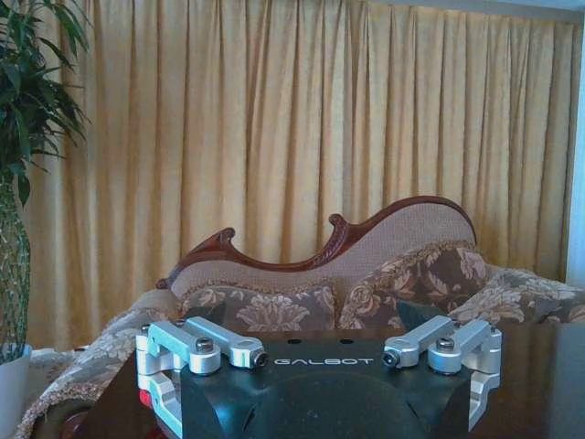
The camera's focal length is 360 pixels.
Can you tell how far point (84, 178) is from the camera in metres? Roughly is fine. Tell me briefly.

Around 2.2 m.

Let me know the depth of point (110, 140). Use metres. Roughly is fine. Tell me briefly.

Approximately 2.2 m.

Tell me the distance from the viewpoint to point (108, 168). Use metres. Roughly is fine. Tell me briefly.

Roughly 2.2 m from the viewpoint.

